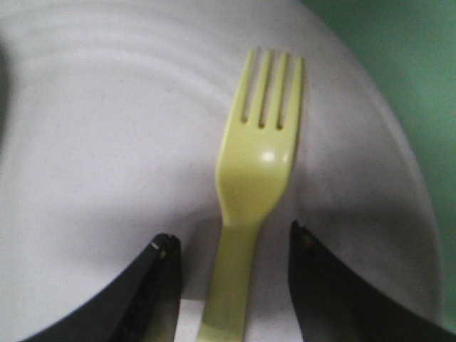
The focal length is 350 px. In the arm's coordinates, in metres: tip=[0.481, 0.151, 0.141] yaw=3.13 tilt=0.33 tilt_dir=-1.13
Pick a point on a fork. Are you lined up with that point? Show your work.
Fork: at (249, 199)
Going straight down, the gripper lands at: (236, 255)
Gap right in the picture ≈ 0.005 m
Gap up in the picture ≈ 0.020 m
Picture right, in the arm's axes = (cos(yaw), sin(yaw)) = (cos(3.13), sin(3.13)) = (-1.000, 0.012)
Picture up, in the arm's axes = (-sin(yaw), cos(yaw)) = (-0.012, -1.000)
Move = gap right × picture right + gap up × picture up = 0.005 × (-1.000, 0.012) + 0.020 × (-0.012, -1.000) = (-0.005, -0.020) m
Target = tip + move = (0.481, 0.151) + (-0.005, -0.020) = (0.476, 0.131) m
Length of the move = √((-0.005)² + (-0.020)²) = 0.021 m
Lined up (within 0.02 m)? 0.021 ≥ 0.02, so no
